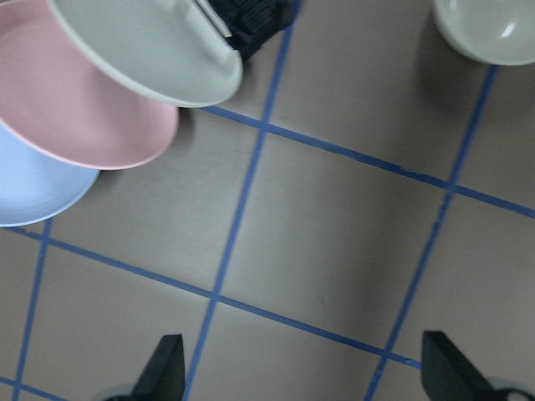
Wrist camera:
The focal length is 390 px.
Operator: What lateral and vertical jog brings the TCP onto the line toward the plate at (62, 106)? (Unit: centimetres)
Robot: Just 24 centimeters left and 13 centimeters up.
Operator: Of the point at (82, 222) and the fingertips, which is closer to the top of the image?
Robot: The point at (82, 222) is closer to the top edge than the fingertips.
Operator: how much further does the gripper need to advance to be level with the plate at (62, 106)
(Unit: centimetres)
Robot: About 27 centimeters.
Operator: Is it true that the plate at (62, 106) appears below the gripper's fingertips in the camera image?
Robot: No.
